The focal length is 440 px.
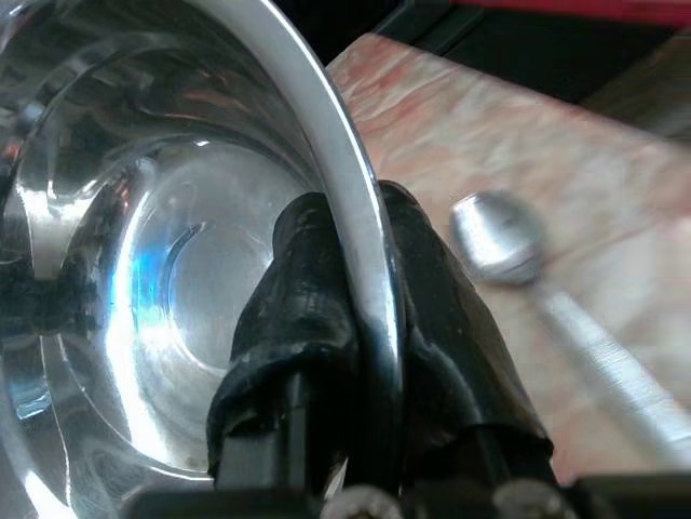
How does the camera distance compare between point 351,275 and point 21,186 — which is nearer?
point 351,275

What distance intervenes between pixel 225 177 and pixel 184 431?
0.078 metres

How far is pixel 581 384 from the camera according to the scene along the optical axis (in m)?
0.169

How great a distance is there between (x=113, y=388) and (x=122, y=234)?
0.050 meters

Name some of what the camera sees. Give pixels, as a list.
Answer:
- metal spoon [496, 233]

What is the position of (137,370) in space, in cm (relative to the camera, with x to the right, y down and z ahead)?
(-6.7, 3.7, 13.8)

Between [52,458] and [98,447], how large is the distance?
1.5 centimetres

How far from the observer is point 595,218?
0.229 meters

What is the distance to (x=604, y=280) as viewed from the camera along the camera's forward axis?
0.648 ft

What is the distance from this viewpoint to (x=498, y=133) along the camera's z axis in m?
0.348

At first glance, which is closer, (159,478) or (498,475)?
(498,475)

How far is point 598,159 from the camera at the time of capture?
262 mm

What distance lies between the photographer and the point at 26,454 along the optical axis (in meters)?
0.134

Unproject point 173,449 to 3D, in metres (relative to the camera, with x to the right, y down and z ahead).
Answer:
(-0.053, 0.060, 0.131)

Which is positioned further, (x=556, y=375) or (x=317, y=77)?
(x=556, y=375)

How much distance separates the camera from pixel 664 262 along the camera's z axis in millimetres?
186

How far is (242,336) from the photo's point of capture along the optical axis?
0.061 meters

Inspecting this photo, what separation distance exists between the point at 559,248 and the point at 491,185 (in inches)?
3.57
